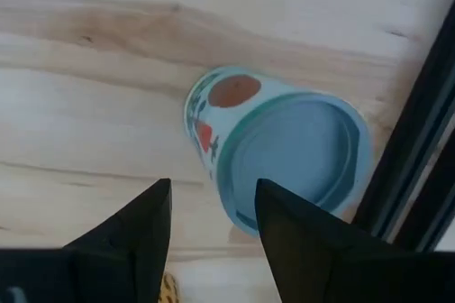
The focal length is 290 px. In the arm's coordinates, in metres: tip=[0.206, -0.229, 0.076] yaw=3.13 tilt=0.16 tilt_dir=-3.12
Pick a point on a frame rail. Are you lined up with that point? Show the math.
Frame rail: pixel (427, 114)
Spot straight below the gripper: (211, 179)
Error right in the image ~ 0.166 m
Error up in the image ~ 0.006 m
Image right, in the arm's axes = (cos(yaw), sin(yaw)) = (cos(3.13), sin(3.13)) = (-1.000, 0.012)
Image up, in the arm's axes = (-sin(yaw), cos(yaw)) = (-0.012, -1.000)
Move = error right * image right + error up * image up = 0.166 * (-1.000, 0.012) + 0.006 * (-0.012, -1.000) = (-0.166, -0.004) m
Goal = tip + move = (0.206, -0.229) + (-0.166, -0.004) = (0.040, -0.233) m
Length of the move = sqrt((-0.166)**2 + (-0.004)**2) = 0.166 m
Lined up (within 0.02 m)? 0.166 >= 0.02, so no
